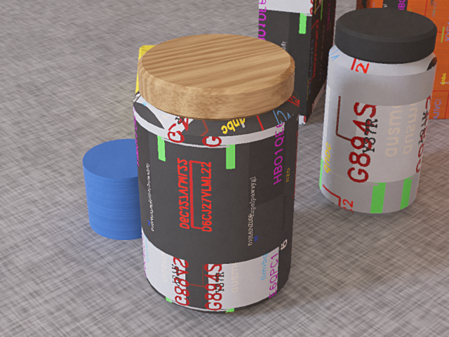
* **camera range to the cylinder at <113, 189>:** 40 centimetres
* **point <176, 243> observed depth:** 34 centimetres
* **distance between the cylinder at <113, 189> and point <323, 55>:** 24 centimetres
* **point <231, 115> depth (from camera):** 31 centimetres
* **point <323, 55> vs the jar at <377, 109> closest:** the jar at <377, 109>
